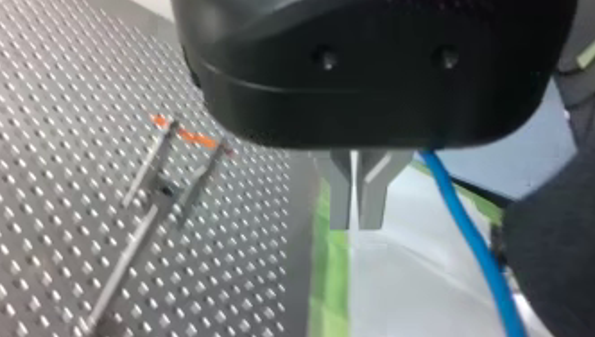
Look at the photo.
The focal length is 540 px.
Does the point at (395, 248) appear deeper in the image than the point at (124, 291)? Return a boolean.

true

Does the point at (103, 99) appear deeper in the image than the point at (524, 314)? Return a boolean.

false

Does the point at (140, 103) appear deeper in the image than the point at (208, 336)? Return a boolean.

true

